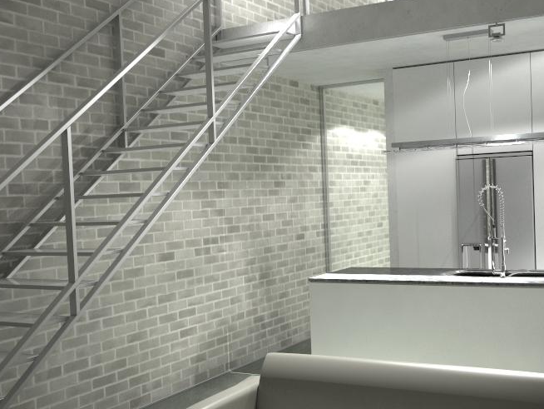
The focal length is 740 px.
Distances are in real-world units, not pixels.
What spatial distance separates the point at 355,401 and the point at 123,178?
9.09 feet

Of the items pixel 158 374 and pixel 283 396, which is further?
pixel 158 374

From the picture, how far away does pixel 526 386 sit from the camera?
12.4ft

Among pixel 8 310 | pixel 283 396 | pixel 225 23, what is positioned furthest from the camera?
pixel 225 23

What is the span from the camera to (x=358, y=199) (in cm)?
879

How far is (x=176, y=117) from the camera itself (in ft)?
21.6

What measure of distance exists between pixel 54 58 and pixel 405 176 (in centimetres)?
391

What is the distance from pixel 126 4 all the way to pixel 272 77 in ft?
7.89

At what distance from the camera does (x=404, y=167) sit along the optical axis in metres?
7.80

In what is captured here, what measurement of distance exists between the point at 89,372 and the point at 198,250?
164cm

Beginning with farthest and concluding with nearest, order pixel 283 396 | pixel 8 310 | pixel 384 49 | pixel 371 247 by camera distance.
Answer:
pixel 371 247, pixel 384 49, pixel 8 310, pixel 283 396

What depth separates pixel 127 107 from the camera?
19.8 feet

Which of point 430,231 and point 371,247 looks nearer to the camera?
point 430,231

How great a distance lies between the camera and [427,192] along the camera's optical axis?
768cm

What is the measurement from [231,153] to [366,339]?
237 cm

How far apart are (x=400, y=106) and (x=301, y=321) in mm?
2681

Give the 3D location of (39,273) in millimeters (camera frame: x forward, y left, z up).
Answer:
(5190, 1617, -482)

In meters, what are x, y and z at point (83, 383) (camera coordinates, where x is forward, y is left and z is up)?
(5.51, 1.40, -1.33)

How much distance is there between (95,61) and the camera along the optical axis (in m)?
5.73

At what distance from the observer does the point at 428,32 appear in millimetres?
6158

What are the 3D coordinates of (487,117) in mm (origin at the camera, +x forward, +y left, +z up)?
(7344, -2156, 867)

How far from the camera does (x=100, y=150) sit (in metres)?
5.64

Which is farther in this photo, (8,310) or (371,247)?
(371,247)
